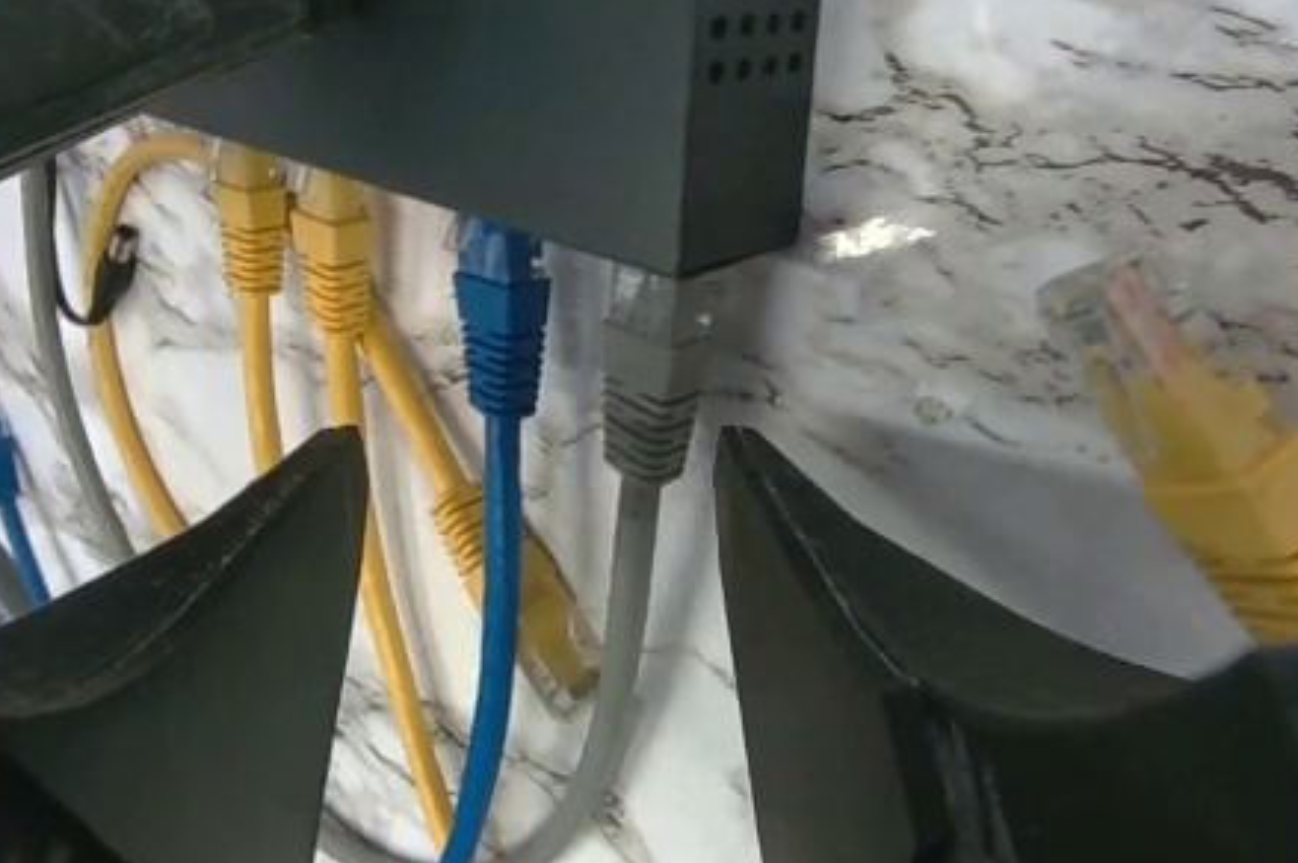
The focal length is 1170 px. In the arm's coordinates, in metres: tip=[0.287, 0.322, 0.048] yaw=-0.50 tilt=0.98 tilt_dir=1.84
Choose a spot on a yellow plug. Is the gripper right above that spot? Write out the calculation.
Yellow plug: at (1237, 483)
Going straight down, the gripper lands at: (619, 429)
Gap right in the image ≈ 0.078 m
Gap up in the image ≈ 0.014 m, after correcting for the viewing angle (in raw pixels, the point is below the landing spot)
Image right, in the arm's axes = (cos(yaw), sin(yaw)) = (cos(-0.50), sin(-0.50)) = (0.878, -0.479)
Image up, in the arm's axes = (-sin(yaw), cos(yaw)) = (0.479, 0.878)
Move = gap right · image right + gap up · image up = 0.078 · (0.878, -0.479) + 0.014 · (0.479, 0.878) = (0.075, -0.025) m
Target = tip + move = (0.287, 0.322) + (0.075, -0.025) = (0.362, 0.297) m
Distance to move = √(0.075² + (-0.025)²) = 0.079 m
Lined up (within 0.02 m)? 0.079 ≥ 0.02, so no
